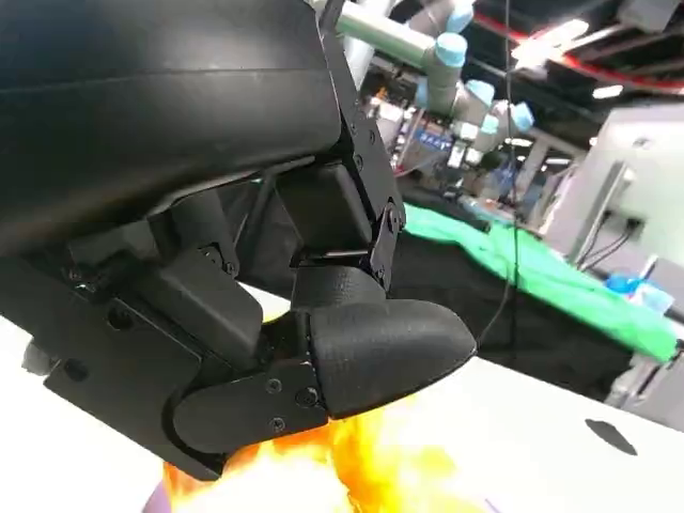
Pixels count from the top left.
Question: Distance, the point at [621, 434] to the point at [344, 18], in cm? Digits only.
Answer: 114.2

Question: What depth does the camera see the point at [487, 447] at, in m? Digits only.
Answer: 0.345

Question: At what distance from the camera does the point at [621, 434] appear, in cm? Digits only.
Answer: 47.7

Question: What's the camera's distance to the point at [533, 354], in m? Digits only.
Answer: 0.760

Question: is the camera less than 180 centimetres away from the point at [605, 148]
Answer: Yes.

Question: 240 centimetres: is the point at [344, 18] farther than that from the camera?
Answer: No.

